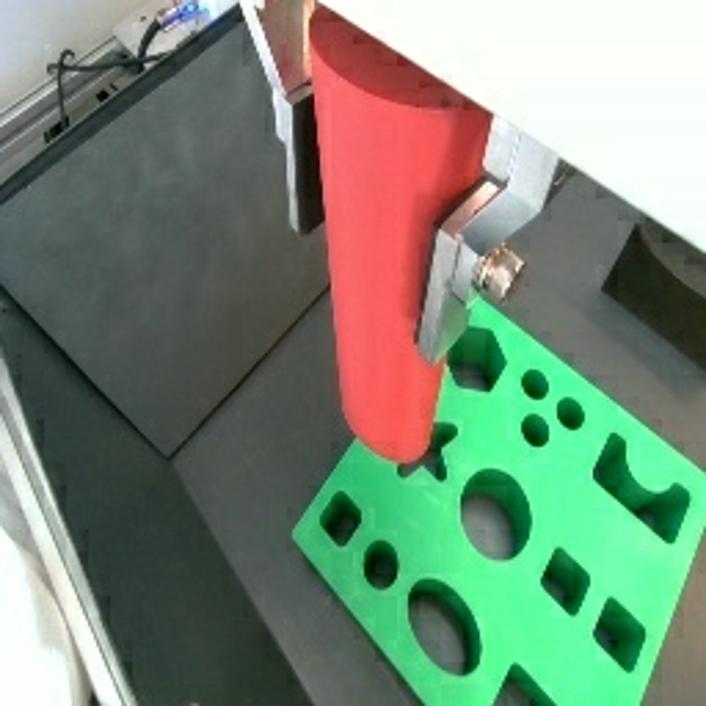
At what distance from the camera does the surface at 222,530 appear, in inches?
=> 15.3 inches
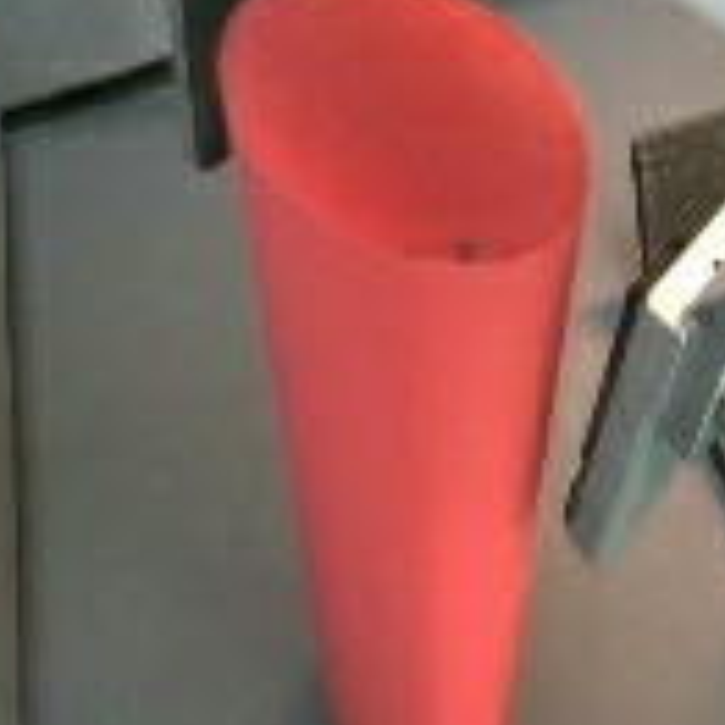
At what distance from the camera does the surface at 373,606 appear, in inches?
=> 6.0 inches
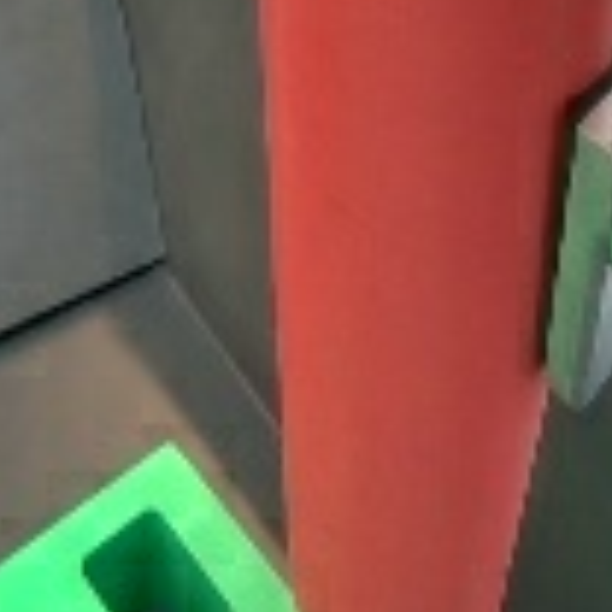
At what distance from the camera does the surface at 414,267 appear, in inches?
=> 5.0 inches
